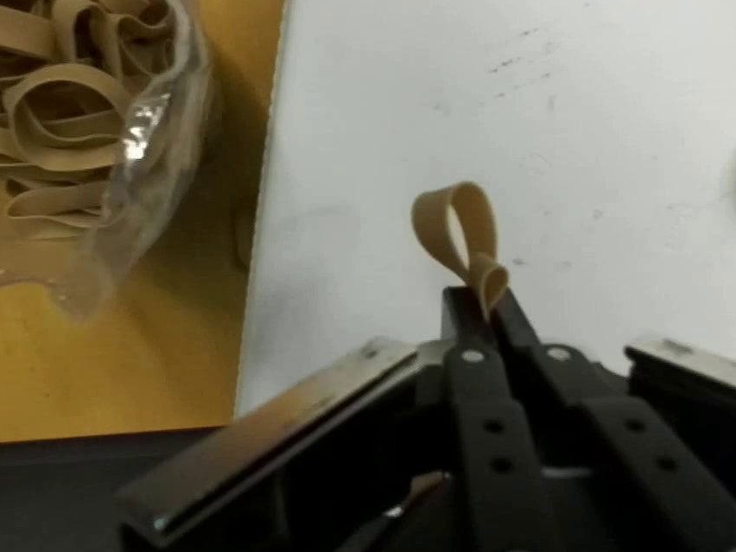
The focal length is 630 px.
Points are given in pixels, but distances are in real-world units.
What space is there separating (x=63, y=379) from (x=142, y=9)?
344mm

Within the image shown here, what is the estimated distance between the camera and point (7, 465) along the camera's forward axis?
53.1 centimetres

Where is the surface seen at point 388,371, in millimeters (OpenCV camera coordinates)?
(4, 18, 120)

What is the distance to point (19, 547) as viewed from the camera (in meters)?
0.559

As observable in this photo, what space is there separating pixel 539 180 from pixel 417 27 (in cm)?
7.6

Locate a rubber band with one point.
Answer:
(435,229)

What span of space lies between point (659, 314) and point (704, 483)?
203 millimetres

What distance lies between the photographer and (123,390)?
49.5 centimetres

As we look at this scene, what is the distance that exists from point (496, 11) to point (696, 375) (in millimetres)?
154

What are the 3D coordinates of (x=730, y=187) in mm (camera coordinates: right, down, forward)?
(144, -35, 250)

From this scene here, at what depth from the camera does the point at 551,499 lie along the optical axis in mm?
91

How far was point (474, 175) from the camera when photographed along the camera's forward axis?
25.0cm

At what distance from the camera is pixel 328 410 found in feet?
0.349

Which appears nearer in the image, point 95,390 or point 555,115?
point 555,115

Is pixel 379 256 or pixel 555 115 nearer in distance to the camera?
pixel 555 115

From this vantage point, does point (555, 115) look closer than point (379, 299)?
Yes

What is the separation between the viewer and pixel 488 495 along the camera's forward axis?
0.086 metres

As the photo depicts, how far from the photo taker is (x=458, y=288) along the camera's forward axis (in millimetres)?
167
